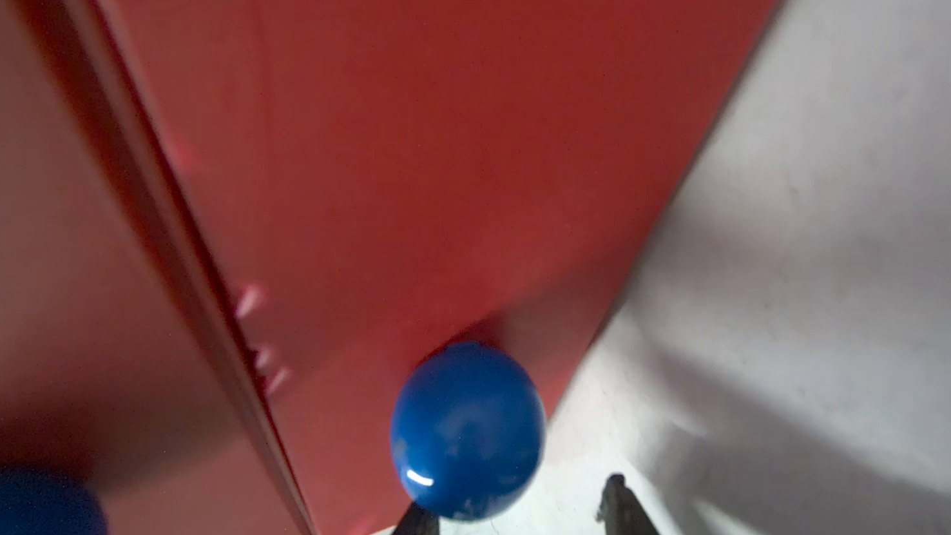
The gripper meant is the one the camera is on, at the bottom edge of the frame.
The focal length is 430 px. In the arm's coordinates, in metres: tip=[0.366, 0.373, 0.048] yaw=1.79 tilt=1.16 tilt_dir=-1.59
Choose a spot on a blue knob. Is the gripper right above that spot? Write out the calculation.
Blue knob: pixel (466, 432)
Spot straight below the gripper: (603, 483)
Error right in the picture ~ 0.008 m, after correcting for the viewing angle (in raw pixels, the point is left of the landing spot)
Error up in the picture ~ 0.027 m
Picture right, in the arm's axes = (cos(yaw), sin(yaw)) = (cos(1.79), sin(1.79)) = (-0.217, 0.976)
Picture up, in the arm's axes = (-sin(yaw), cos(yaw)) = (-0.976, -0.217)
Move = error right * picture right + error up * picture up = 0.008 * (-0.217, 0.976) + 0.027 * (-0.976, -0.217) = (-0.028, 0.002) m
Target = tip + move = (0.366, 0.373) + (-0.028, 0.002) = (0.338, 0.375) m
Distance to move = sqrt((-0.028)**2 + 0.002**2) = 0.028 m
Lined up (within 0.02 m)? 0.028 >= 0.02, so no
